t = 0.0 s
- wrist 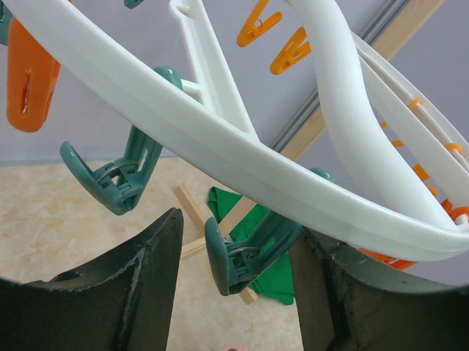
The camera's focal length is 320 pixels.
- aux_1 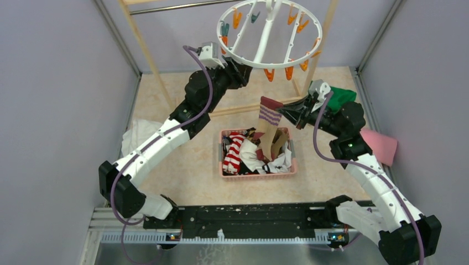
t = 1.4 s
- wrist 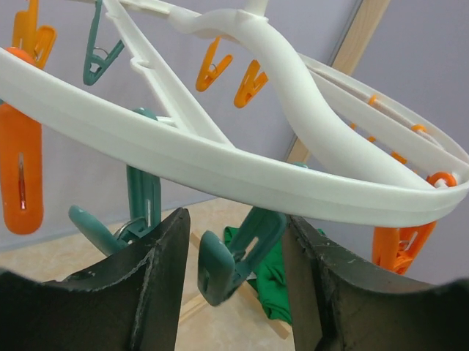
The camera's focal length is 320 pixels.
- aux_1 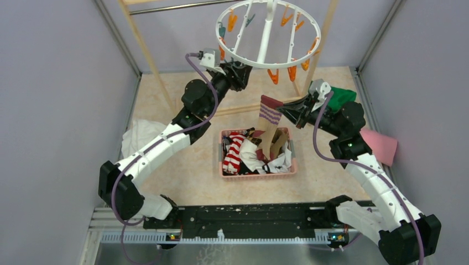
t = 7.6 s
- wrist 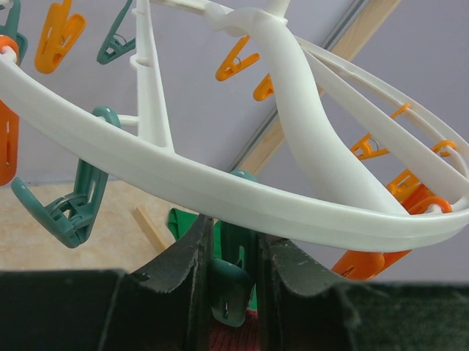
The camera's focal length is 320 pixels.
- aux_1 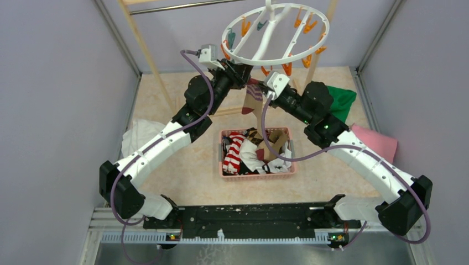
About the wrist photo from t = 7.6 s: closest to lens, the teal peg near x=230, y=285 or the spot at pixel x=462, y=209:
The teal peg near x=230, y=285
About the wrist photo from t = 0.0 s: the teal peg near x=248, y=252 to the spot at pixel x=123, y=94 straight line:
3 inches
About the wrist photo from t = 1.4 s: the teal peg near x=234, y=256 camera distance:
5 inches
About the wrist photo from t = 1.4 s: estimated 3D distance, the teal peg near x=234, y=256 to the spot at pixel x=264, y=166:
2 inches
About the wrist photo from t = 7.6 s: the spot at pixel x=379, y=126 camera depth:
8 inches
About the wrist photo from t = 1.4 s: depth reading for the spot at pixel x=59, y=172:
21 inches
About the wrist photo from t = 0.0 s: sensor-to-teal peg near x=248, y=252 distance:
4 inches
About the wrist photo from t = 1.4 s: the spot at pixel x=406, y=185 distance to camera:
5 inches
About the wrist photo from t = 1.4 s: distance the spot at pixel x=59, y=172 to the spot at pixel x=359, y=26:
20 inches
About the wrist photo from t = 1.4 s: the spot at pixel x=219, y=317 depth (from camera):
22 inches
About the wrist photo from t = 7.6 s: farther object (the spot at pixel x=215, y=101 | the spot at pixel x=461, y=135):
The spot at pixel x=215, y=101
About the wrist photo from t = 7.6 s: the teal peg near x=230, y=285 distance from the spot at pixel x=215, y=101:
25 inches
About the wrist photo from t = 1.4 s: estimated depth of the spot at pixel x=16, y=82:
4 inches
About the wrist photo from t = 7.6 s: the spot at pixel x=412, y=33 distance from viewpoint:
25 inches
